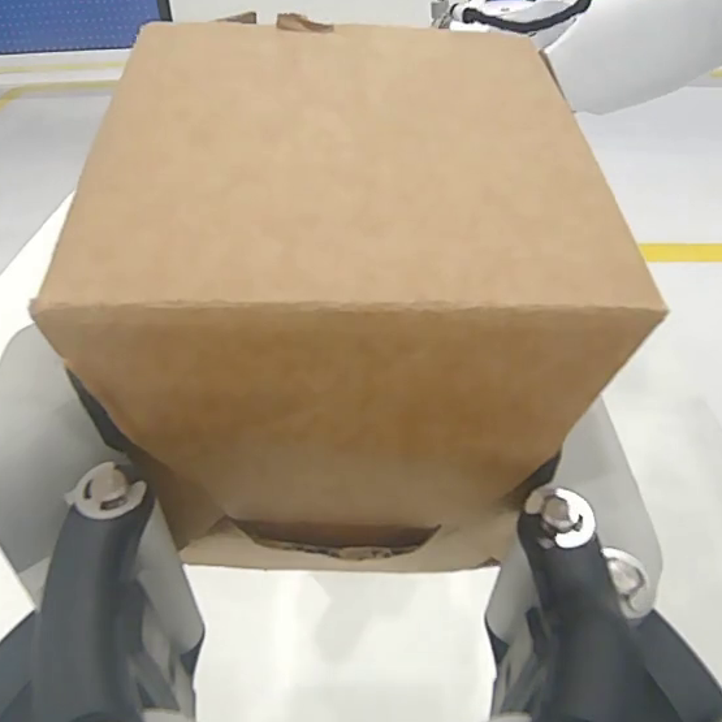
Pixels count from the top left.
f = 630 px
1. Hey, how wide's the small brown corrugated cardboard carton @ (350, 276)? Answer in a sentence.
The width of the small brown corrugated cardboard carton @ (350, 276) is 73 mm.
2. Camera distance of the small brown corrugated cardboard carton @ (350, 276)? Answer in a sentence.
The small brown corrugated cardboard carton @ (350, 276) appears at a camera distance of 74 mm.
